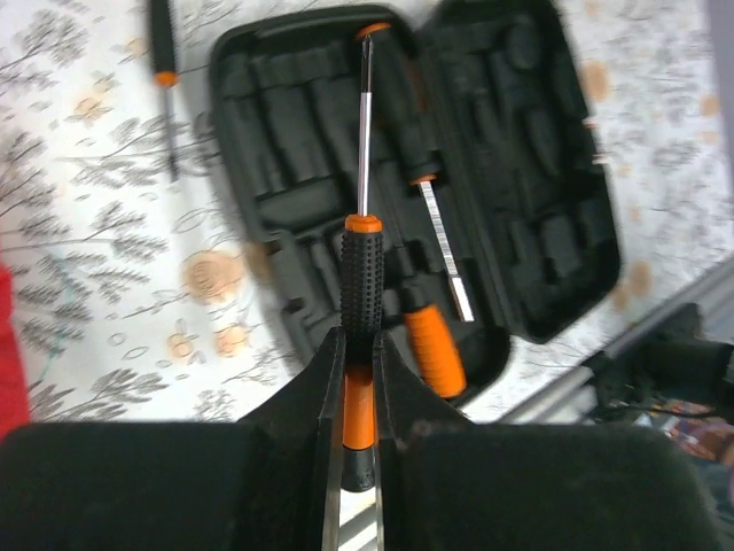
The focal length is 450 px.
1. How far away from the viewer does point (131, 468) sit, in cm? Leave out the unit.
3.2
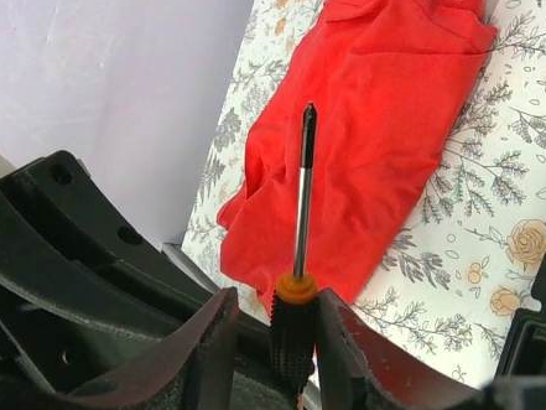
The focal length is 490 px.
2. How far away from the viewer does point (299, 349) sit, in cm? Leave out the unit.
13.5
